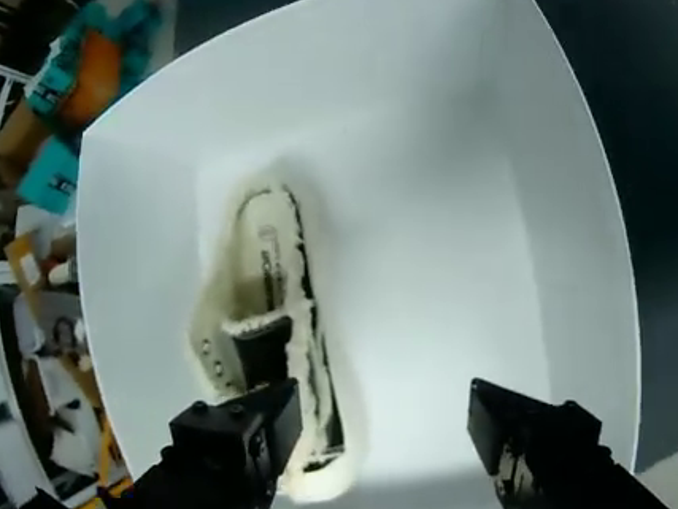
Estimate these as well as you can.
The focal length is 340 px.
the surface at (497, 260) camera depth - 9.2 in
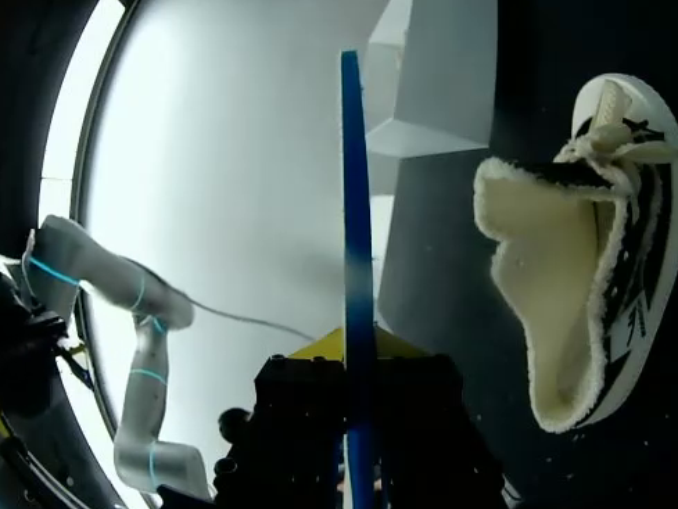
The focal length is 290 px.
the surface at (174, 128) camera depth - 54.8 in
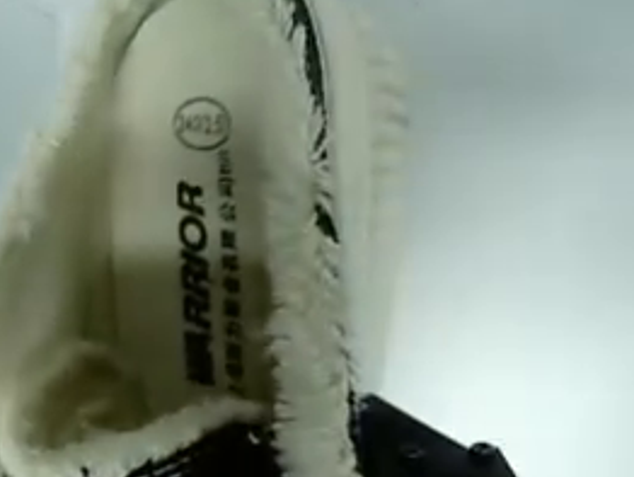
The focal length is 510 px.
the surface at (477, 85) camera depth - 6.9 in
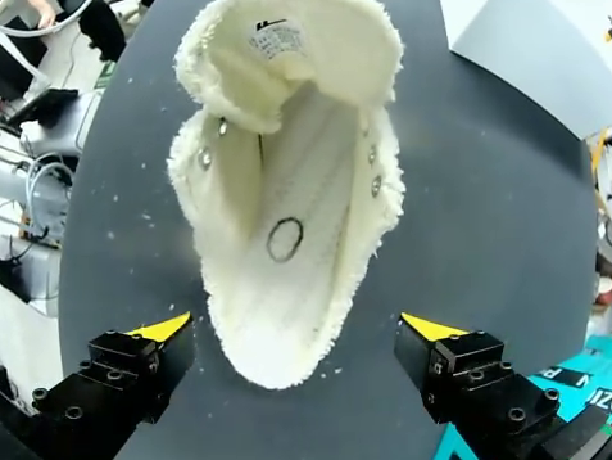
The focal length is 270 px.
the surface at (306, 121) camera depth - 7.9 in
